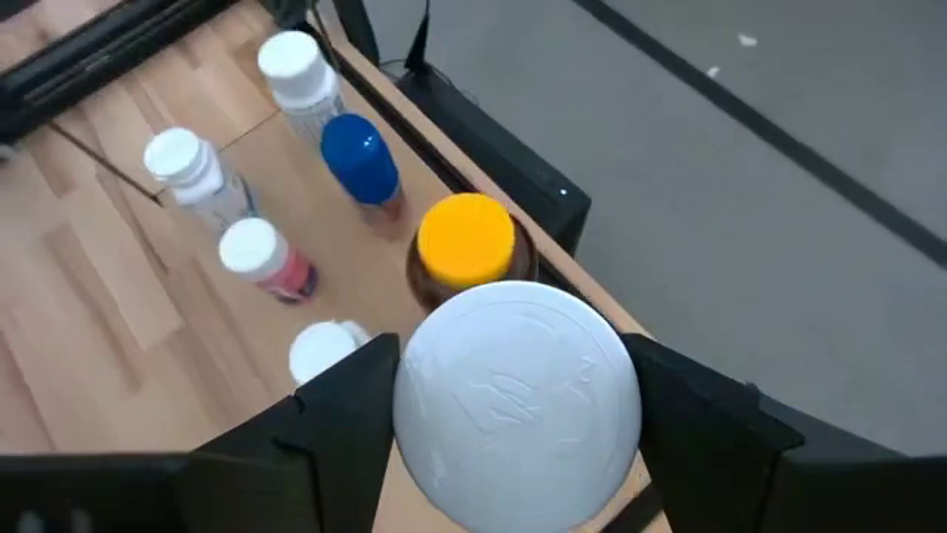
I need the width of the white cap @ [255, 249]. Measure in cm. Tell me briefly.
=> Somewhere near 4.2 centimetres.
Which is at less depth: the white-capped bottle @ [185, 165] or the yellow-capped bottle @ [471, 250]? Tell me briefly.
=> The yellow-capped bottle.
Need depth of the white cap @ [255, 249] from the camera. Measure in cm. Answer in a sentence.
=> That's 30.5 centimetres.
